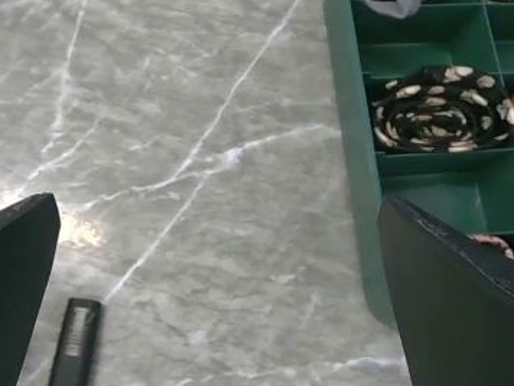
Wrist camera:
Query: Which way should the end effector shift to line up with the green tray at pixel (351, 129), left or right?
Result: Easy: right.
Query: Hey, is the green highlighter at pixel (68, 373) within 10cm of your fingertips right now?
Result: no
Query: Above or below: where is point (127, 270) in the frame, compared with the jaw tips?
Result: Point (127, 270) appears below the jaw tips in the frame.
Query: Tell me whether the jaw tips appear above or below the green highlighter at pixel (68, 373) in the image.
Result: The jaw tips appear above the green highlighter at pixel (68, 373) in the image.
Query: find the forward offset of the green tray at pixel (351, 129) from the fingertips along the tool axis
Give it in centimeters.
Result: 19.9cm more.
